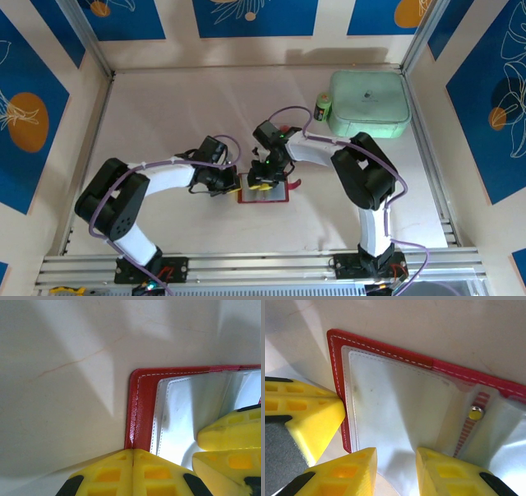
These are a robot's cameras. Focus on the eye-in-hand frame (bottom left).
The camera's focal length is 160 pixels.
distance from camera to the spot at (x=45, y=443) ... 66 mm
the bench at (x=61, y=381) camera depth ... 61 mm
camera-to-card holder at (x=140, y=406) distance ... 83 mm
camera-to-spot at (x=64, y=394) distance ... 64 mm
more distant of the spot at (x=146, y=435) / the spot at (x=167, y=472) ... The spot at (x=146, y=435)
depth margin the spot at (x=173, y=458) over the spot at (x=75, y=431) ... 48 mm
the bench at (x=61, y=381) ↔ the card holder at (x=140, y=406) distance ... 40 mm
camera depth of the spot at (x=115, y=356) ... 70 mm
